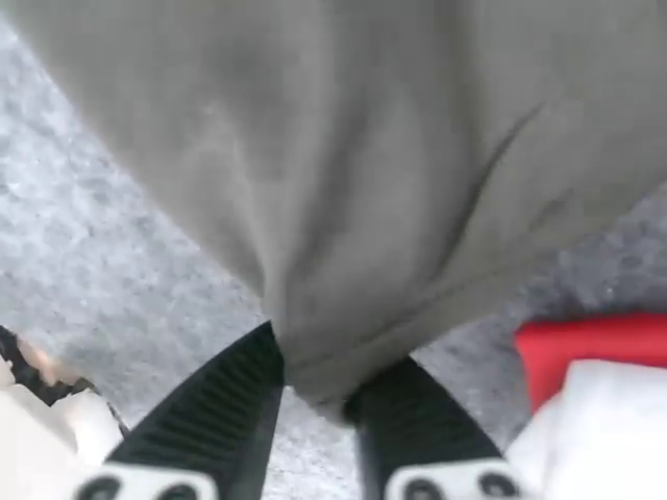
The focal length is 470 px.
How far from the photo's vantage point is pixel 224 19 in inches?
4.22

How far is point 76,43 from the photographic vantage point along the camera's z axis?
0.383 feet

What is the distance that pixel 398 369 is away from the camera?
4.36 inches

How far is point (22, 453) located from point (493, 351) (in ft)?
0.609

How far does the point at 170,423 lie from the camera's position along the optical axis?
0.087 meters

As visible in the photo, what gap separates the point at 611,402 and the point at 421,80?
88mm

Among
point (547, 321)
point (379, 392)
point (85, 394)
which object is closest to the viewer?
point (379, 392)

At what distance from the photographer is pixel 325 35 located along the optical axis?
0.337 feet

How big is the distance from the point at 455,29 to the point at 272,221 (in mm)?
62

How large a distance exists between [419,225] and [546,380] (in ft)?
0.193

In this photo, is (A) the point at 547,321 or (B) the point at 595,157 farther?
(A) the point at 547,321

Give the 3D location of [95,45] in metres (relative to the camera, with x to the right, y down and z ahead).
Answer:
(-0.057, -0.049, 0.116)

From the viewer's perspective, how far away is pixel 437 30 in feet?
0.328

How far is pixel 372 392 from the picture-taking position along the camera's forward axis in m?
0.103

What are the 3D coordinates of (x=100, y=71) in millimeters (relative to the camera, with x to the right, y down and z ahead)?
(-57, -44, 120)

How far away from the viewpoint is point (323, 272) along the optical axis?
12.6 centimetres

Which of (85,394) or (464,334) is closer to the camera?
(464,334)

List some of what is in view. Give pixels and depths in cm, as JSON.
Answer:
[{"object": "red shirt", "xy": [584, 349], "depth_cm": 12.7}]
